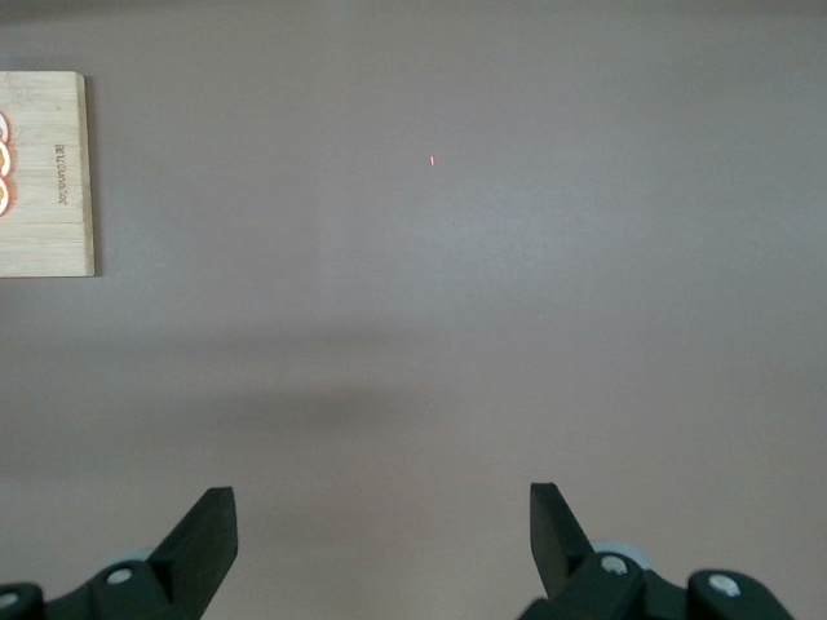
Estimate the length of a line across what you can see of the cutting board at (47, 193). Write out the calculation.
Actual span ≈ 23.5 cm
Edge pixels: (47, 72), (47, 275)
Span in pixels = 275 - 72 = 203 px
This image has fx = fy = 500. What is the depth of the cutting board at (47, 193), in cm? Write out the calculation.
Distance = focal length × actual span / span in pixels = 500 × 23.5 / 203 = 57.9 cm
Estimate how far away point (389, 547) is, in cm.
63.4
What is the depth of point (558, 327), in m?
0.615
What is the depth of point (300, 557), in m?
0.635
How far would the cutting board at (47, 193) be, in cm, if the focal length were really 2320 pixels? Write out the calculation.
Distance = focal length × actual span / span in pixels = 2320 × 23.5 / 203 = 268.6 cm
